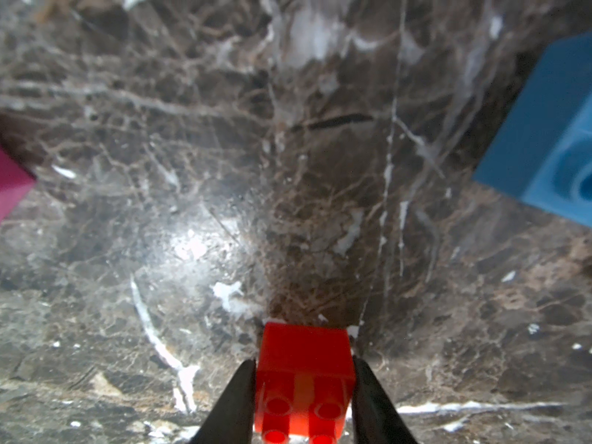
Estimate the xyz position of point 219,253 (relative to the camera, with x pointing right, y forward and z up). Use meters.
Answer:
(-0.026, 0.084, -0.010)

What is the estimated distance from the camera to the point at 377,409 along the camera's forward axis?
0.213ft

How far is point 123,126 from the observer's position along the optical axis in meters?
0.07

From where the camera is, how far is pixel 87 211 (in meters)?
0.08

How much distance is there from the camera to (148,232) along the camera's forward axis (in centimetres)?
8.2

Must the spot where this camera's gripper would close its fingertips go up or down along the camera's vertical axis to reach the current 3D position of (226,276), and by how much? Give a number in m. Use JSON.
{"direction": "up", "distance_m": 0.035}

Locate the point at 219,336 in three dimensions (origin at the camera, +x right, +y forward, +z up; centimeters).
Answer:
(-3.0, 9.8, -4.2)

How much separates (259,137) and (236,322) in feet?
0.21

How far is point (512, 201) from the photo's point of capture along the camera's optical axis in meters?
0.07

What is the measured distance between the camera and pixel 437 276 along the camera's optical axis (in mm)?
84

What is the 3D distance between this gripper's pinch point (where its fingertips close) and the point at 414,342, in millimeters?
45

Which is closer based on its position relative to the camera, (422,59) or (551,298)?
(422,59)

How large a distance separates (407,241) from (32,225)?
12.2cm

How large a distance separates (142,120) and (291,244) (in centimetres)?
5.3

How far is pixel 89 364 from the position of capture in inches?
4.24

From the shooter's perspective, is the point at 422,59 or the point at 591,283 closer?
the point at 422,59

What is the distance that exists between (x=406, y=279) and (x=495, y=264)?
0.03 meters

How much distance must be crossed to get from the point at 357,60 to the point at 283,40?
0.061 ft

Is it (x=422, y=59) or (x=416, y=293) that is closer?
(x=422, y=59)

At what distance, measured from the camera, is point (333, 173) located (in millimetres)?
73

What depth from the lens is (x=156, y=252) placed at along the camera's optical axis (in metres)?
0.09

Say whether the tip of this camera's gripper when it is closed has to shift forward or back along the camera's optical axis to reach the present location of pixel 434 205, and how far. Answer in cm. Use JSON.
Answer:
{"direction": "back", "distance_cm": 1.9}

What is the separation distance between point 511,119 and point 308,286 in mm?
73

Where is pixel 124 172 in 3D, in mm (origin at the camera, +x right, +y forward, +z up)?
(-51, 75, 13)

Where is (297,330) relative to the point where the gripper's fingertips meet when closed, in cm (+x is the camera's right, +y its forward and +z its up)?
(-0.2, -0.2, 1.5)
